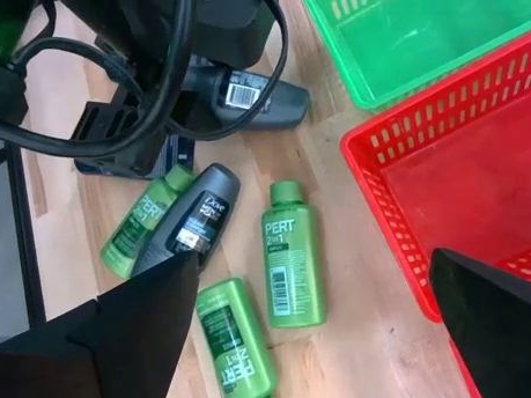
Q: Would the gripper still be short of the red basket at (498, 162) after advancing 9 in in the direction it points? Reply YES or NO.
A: NO
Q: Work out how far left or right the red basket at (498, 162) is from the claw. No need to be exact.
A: Right 0.12 m
